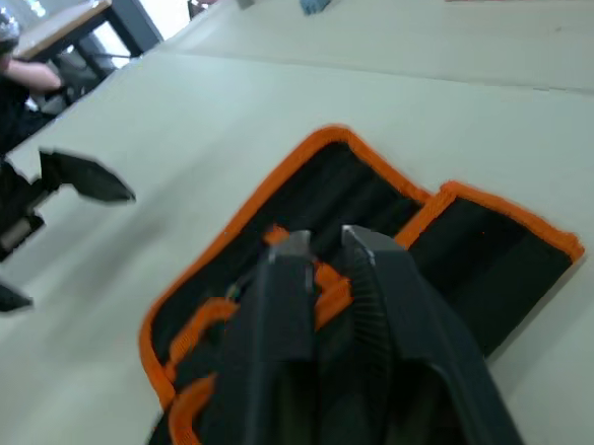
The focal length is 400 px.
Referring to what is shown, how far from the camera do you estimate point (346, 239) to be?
103mm

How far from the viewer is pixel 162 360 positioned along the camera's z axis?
184 mm

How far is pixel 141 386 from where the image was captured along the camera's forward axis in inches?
7.31

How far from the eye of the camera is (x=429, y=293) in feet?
0.228

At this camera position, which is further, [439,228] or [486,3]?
[486,3]

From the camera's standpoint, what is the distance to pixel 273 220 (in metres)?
0.212

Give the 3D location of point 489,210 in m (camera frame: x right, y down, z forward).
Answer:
(0.074, -0.005, 0.154)

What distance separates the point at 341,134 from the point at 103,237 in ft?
0.627

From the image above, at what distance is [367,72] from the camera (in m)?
0.298

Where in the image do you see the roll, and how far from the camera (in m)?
(371, 217), 0.188 m

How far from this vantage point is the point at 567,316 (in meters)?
0.131

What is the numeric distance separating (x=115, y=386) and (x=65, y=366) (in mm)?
46

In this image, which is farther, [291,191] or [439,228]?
[291,191]

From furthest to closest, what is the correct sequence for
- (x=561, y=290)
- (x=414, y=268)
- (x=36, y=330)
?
(x=36, y=330), (x=561, y=290), (x=414, y=268)

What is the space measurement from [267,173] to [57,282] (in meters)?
0.167

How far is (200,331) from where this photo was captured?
0.185 meters

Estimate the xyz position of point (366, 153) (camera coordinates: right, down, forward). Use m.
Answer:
(0.037, -0.036, 0.211)

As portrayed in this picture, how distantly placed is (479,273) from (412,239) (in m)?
0.028
